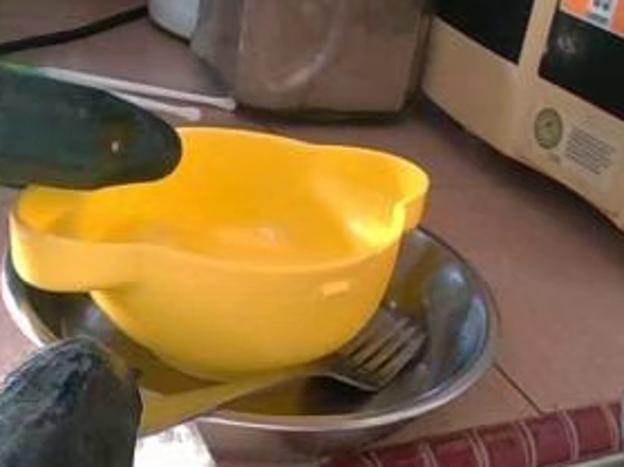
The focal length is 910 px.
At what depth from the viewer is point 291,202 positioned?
323 mm

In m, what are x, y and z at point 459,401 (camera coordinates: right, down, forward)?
(0.052, 0.059, 0.307)

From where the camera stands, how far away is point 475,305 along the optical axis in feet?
1.027

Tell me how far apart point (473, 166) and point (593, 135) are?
0.099 m

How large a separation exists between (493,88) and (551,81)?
4.5 cm

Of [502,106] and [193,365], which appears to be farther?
[502,106]

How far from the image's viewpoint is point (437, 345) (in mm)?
303

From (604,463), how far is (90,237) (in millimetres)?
194

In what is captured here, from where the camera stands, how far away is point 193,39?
1.831 ft

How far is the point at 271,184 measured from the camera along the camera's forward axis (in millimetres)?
324

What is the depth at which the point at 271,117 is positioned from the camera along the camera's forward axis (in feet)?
1.693

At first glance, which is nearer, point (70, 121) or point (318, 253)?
point (70, 121)

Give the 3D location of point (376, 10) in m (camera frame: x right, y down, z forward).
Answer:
(0.035, -0.119, 0.492)

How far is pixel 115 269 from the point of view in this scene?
24.9 cm

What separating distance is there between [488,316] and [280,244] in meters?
0.078

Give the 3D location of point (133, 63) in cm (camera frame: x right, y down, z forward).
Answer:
(-11.1, -10.5, 57.2)

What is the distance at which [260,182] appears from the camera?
32.4 centimetres

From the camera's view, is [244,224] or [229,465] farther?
[244,224]

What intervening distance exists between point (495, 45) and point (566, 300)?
0.504ft

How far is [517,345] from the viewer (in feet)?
1.127

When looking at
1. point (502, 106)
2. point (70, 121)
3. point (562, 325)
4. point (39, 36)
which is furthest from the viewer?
point (39, 36)

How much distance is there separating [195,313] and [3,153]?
66mm

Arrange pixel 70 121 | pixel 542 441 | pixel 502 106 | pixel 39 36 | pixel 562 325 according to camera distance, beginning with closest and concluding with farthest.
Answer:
pixel 70 121, pixel 542 441, pixel 562 325, pixel 502 106, pixel 39 36
